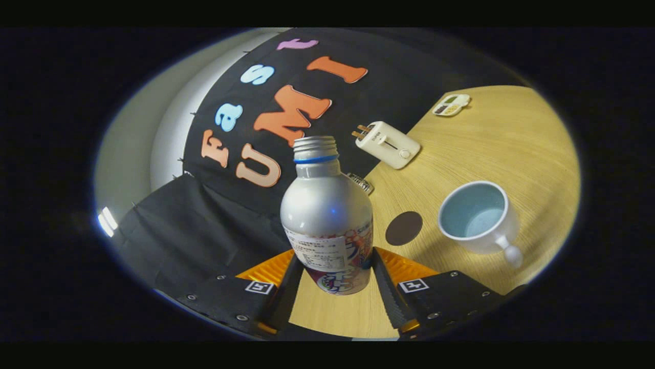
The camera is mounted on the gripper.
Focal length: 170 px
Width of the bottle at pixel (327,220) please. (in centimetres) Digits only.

6.1

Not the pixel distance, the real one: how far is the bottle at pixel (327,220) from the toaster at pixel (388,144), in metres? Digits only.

0.400

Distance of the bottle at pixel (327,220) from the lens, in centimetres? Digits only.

9.5

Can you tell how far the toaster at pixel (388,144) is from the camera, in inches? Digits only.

16.6

